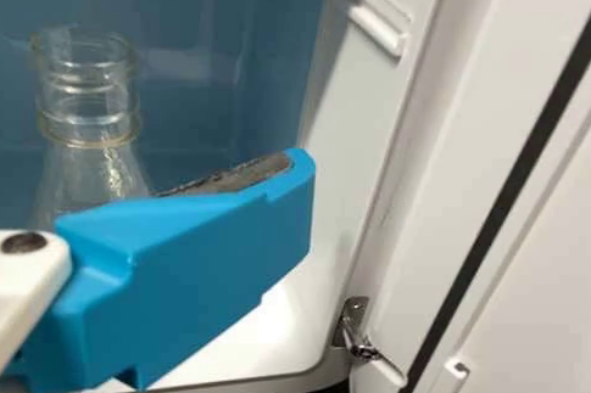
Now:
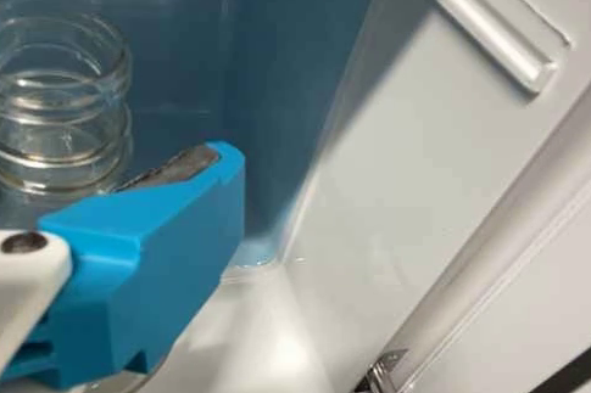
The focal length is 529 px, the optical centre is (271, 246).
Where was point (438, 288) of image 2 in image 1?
[372, 227]
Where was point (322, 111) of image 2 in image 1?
[297, 119]
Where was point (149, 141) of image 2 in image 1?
[182, 175]
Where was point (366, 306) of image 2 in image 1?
[330, 260]
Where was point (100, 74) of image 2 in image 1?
[115, 61]
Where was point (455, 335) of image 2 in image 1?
[392, 268]
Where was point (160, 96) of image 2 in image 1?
[192, 142]
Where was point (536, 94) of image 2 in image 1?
[399, 57]
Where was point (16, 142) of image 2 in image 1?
[64, 107]
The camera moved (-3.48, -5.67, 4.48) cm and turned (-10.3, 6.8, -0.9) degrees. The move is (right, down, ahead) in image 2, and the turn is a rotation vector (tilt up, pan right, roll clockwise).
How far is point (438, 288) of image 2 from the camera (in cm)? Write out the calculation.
Match in image 1: (372, 227)
Lens distortion: small
Without the rotation = (372, 227) rotated by (10.3, -6.8, 0.9) degrees = (310, 132)
Disparity in y = 132 - 288 = -156 px
Pixels from centre = 132 - 246 = -114 px
Depth = (focal length * move down - pixels from centre * move ahead) / disparity = (529 * (-5.67) - (-114) * 4.48) / (-156) = (-2999.43 - (-510.72)) / (-156) = -2488.71 / (-156) = 16.0 cm
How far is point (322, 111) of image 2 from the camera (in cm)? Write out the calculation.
Match in image 1: (297, 119)
Lens distortion: small
Without the rotation = (297, 119) rotated by (10.3, -6.8, 0.9) degrees = (237, 12)
Disparity in y = 12 - 111 = -99 px
Pixels from centre = 12 - 246 = -234 px
Depth = (focal length * move down - pixels from centre * move ahead) / disparity = (529 * (-5.67) - (-234) * 4.48) / (-99) = (-2999.43 - (-1048.32)) / (-99) = -1951.11 / (-99) = 19.7 cm
